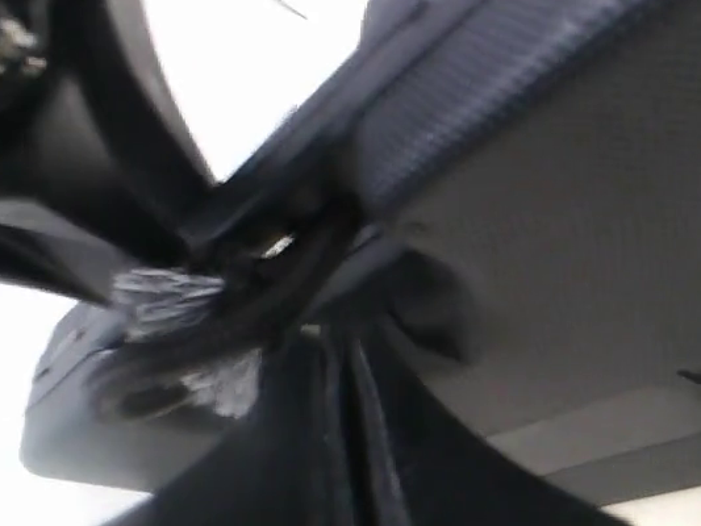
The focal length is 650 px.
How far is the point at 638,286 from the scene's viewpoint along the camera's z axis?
125 millimetres

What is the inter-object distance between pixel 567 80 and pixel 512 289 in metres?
0.049

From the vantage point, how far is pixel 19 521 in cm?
40.9

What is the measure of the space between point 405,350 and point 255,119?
0.488m

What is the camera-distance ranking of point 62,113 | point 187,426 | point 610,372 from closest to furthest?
1. point 62,113
2. point 610,372
3. point 187,426

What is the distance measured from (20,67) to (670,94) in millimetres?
94

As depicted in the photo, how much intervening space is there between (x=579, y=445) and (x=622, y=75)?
0.451 feet

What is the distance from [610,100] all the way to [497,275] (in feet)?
0.136

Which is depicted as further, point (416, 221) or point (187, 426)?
point (187, 426)

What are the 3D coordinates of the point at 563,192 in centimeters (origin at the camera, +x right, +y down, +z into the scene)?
(3.4, -1.1, 10.3)

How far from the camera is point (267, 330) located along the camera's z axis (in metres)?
0.119

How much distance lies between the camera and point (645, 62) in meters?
0.084

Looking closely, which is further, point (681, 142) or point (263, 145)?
point (263, 145)

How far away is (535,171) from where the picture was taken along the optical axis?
0.100 meters

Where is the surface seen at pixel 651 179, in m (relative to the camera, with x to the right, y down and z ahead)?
(0.046, -0.013, 0.101)

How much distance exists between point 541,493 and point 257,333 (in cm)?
6.5

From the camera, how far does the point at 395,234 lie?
0.368ft

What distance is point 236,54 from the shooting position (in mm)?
602

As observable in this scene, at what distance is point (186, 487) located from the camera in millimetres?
67

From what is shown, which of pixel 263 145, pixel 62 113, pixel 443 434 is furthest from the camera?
pixel 263 145

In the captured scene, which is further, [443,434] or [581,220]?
[581,220]

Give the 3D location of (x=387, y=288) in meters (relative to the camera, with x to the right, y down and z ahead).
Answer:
(0.008, 0.005, 0.139)

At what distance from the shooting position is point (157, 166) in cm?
13.0
